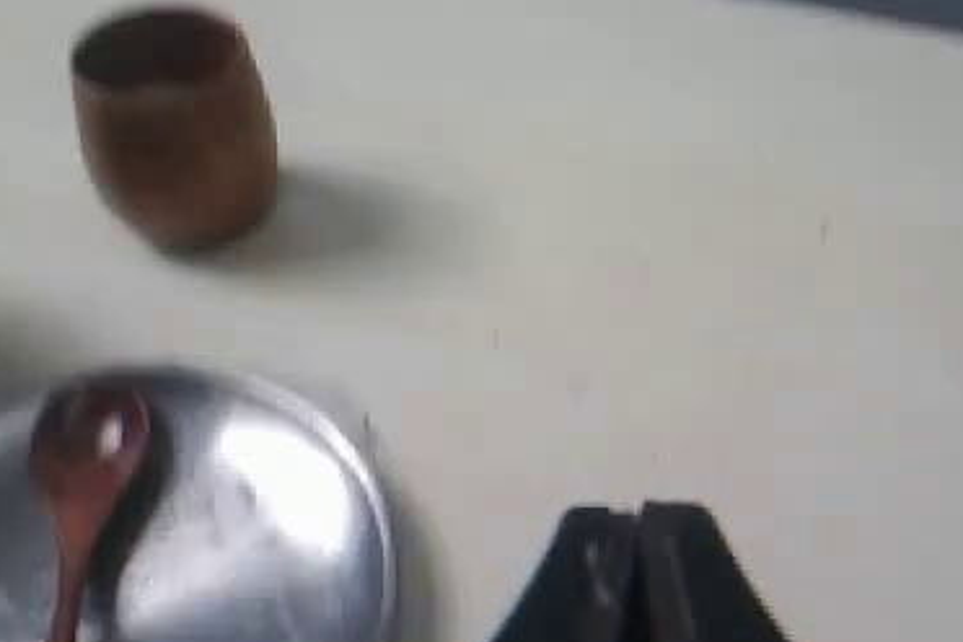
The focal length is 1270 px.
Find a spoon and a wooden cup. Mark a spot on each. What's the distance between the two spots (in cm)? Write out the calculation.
Spoon: at (89, 443), depth ≈ 43.9 cm
Wooden cup: at (174, 120), depth ≈ 47.9 cm
Offset in the image plane ≈ 11.6 cm
Depth offset = 47.9 − 43.9 = 4.0 cm
Distance = √(offset in the image plane² + depth offset²) = √(11.6² + 4.0²) = 12.3 cm
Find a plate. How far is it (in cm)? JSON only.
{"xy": [239, 625], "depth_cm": 40.1}
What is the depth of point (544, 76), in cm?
64.1
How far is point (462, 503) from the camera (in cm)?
44.3
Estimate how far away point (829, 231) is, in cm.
56.0
